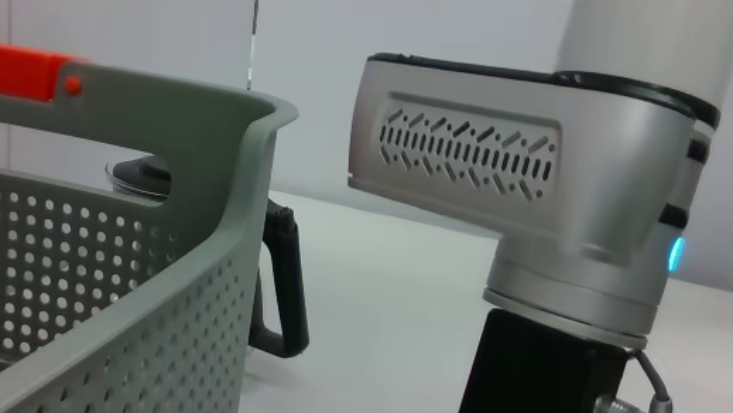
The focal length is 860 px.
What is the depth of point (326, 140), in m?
0.93
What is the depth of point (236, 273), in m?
0.34
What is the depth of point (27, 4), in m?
0.57
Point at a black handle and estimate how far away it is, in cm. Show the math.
Location: (287, 342)
Opposite edges: (276, 355), (295, 222)
Span in pixels = sqrt((295 - 276)**2 + (355 - 222)**2) = 134 px
True span ~ 8.4 cm
Distance = focal length * true span / span in pixels = 860 * 8.4 / 134 = 53.9 cm
